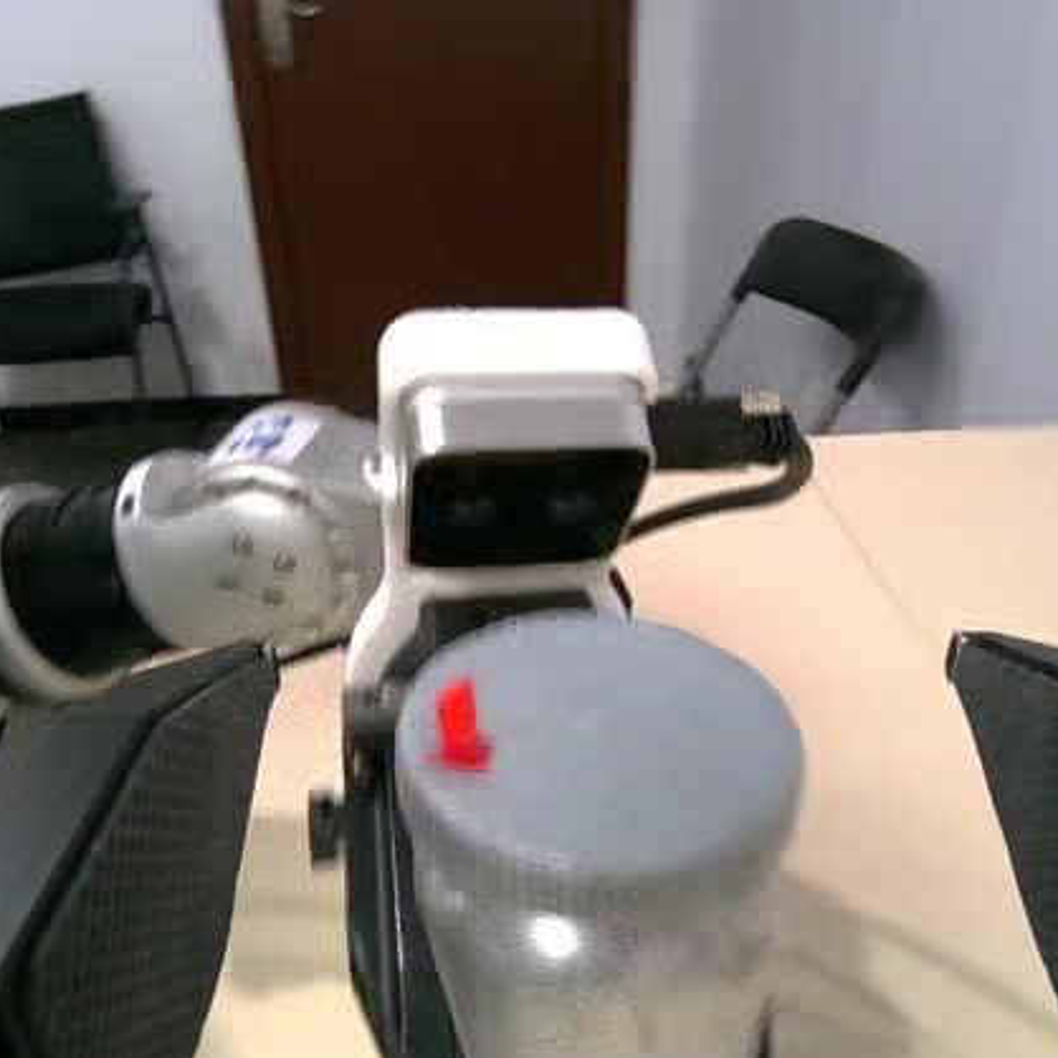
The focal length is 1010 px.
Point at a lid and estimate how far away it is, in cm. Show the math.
Pixel: (588, 758)
Endpoints: (396, 758), (801, 758)
Size in pixels = 801 - 396 = 405 px
Real size ~ 4.0 cm
Depth = focal length * real size / size in pixels = 1010 * 4.0 / 405 = 10.0 cm
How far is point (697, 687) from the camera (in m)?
0.10
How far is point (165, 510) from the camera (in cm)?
25.6
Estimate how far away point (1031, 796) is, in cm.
8.9
